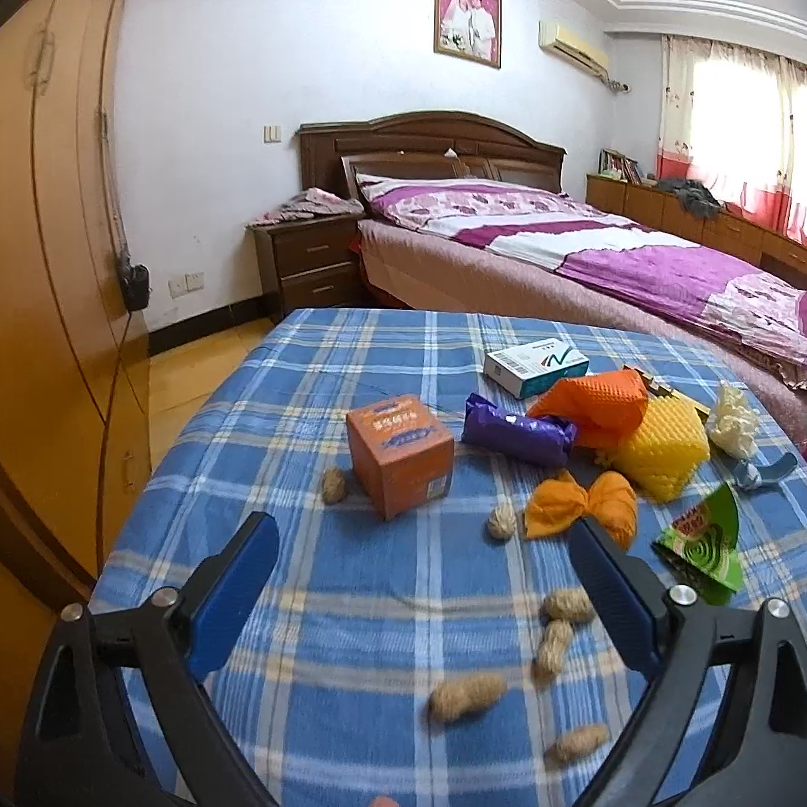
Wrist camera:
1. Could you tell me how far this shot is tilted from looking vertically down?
approximately 54°
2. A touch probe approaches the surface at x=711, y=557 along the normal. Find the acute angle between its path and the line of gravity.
approximately 20°
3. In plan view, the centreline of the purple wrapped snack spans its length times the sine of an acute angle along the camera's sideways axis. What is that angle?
approximately 68°
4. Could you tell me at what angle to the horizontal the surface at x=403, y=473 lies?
approximately 87°
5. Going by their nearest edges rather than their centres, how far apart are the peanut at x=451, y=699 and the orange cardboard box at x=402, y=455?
approximately 4 inches
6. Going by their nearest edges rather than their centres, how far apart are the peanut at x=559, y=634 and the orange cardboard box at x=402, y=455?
approximately 4 inches
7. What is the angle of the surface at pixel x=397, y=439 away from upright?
approximately 89°
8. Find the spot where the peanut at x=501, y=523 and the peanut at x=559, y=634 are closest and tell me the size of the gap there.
approximately 2 inches
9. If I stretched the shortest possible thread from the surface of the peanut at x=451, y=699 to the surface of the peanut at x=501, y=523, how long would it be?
approximately 3 inches
